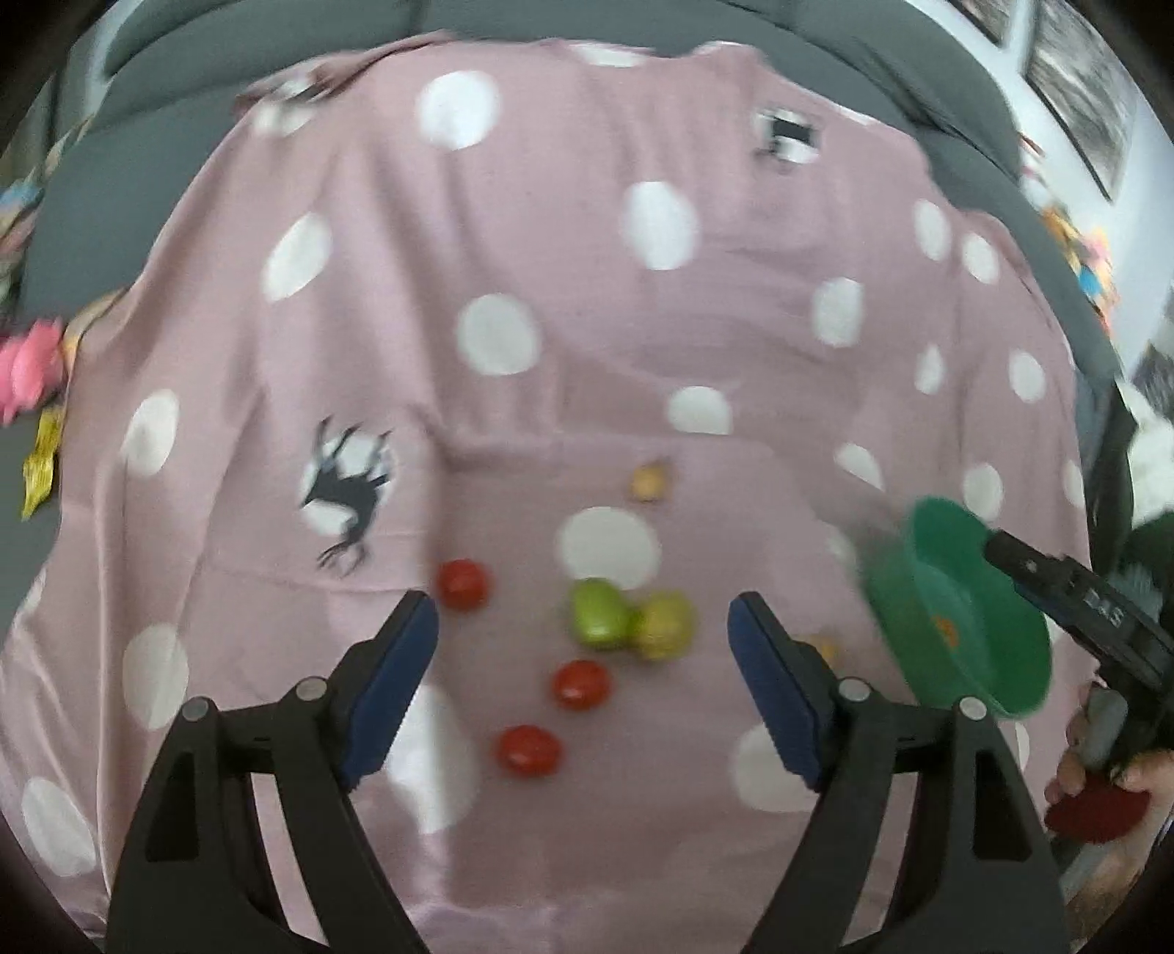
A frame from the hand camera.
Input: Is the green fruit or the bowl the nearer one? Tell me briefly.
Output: The green fruit is nearer the lens.
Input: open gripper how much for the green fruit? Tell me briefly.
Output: Around 0.035 m across.
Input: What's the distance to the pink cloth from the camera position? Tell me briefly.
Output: Roughly 0.310 m.
